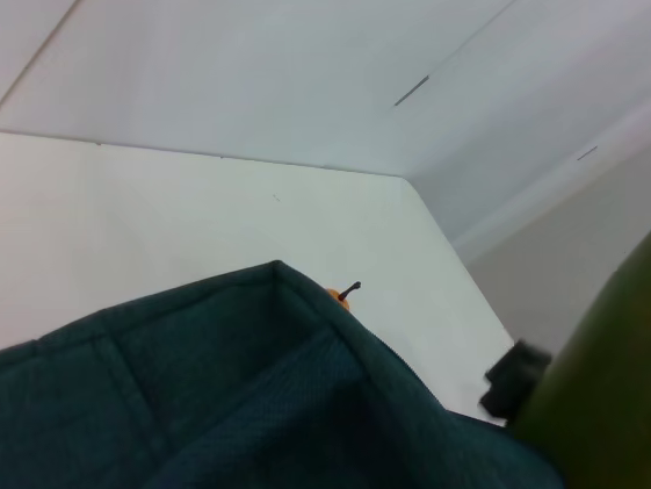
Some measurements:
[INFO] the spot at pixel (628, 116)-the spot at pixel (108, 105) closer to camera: The spot at pixel (108, 105)
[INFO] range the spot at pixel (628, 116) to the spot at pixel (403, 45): 711 millimetres
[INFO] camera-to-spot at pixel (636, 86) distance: 1026 millimetres
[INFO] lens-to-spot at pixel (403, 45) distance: 592 millimetres
